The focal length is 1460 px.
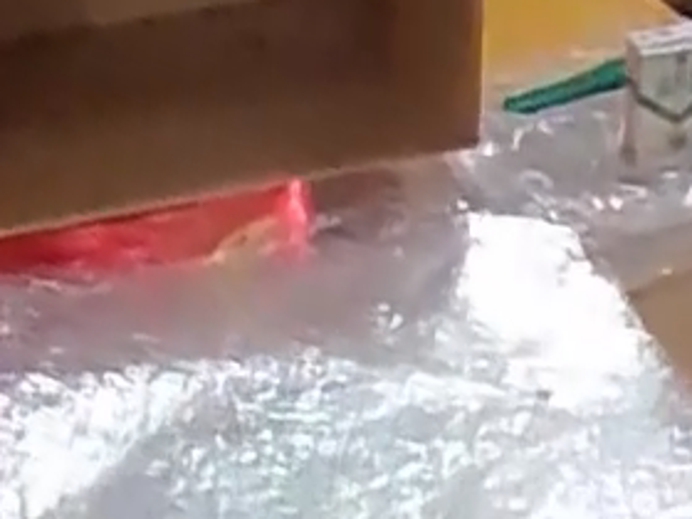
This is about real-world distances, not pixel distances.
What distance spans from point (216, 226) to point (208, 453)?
0.560ft

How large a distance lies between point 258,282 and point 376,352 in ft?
0.301

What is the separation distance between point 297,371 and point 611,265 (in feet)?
0.798

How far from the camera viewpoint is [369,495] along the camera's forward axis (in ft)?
2.779

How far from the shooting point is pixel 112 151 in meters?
0.966

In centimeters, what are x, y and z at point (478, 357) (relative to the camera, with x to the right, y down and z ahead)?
(8.4, 6.2, 92.8)

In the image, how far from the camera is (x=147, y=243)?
3.158 ft

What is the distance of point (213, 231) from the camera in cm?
98.3

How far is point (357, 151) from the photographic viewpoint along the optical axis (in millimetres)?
967

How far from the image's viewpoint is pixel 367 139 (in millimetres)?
967

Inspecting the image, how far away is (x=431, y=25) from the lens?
1.028 meters

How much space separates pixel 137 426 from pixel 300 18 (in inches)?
13.65

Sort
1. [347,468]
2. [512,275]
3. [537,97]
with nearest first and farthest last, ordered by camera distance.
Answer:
[347,468] → [512,275] → [537,97]

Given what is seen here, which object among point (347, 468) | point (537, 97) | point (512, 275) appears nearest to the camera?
point (347, 468)

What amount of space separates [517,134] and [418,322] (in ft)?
0.860

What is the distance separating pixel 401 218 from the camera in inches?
39.32

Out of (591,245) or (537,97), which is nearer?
(591,245)

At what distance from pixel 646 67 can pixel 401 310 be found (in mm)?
302

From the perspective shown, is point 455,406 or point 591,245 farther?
point 591,245

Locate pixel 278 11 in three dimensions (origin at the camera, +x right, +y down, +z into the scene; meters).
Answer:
(-0.052, -0.189, 1.099)

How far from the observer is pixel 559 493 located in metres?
0.837

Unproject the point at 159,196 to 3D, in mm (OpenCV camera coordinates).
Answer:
(-121, -41, 945)
